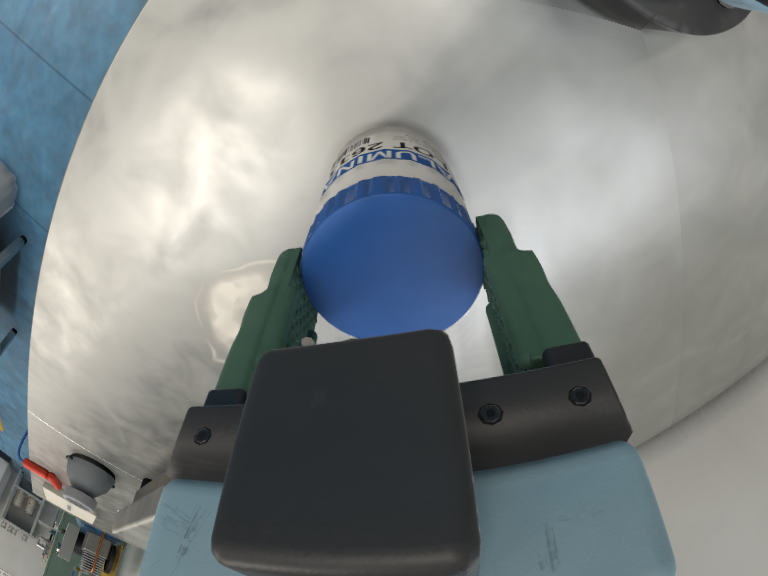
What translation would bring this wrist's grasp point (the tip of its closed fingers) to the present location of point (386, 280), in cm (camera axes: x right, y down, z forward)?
(-0.3, 0.9, -1.2)

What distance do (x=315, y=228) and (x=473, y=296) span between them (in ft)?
0.221

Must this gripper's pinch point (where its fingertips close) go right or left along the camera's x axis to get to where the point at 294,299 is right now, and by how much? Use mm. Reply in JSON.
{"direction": "left", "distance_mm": 35}

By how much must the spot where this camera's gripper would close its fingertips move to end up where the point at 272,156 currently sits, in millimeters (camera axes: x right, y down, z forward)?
(-72, -68, 59)

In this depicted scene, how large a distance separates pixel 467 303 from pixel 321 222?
0.067 metres

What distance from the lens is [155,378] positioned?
1.154 feet

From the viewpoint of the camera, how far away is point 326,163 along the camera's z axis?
0.722 ft

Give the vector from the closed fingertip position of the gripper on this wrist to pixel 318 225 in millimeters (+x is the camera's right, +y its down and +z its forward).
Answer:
(-27, -10, -26)

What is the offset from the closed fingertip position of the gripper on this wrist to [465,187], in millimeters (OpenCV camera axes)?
(47, -51, 72)

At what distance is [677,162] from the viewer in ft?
0.683

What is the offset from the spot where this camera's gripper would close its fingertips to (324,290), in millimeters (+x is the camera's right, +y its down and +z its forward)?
(-27, 13, -9)

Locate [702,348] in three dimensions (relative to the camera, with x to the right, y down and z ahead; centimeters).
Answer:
(37.2, 7.1, 33.2)

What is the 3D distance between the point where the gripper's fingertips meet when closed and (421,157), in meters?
0.048

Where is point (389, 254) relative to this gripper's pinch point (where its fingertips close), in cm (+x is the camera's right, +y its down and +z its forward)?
(-0.2, 0.0, -2.0)

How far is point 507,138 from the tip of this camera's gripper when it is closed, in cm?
11.7

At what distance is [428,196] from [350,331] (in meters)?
0.067

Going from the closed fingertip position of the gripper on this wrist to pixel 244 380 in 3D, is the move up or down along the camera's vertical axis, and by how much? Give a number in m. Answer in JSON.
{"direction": "down", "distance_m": 0.038}

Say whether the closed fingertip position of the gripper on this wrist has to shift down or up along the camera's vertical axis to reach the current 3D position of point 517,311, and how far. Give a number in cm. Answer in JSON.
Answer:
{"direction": "down", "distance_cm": 1.8}

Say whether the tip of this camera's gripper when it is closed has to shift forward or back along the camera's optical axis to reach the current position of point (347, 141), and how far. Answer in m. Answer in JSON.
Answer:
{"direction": "forward", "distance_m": 0.054}

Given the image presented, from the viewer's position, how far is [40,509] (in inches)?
115.78
